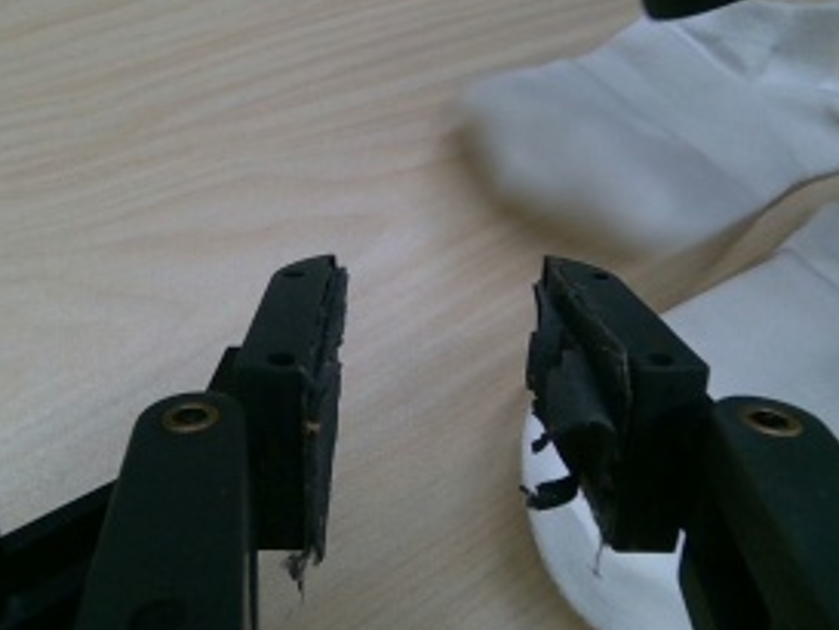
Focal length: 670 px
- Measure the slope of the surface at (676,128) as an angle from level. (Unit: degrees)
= 1
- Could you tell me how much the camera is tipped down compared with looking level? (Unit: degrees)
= 56
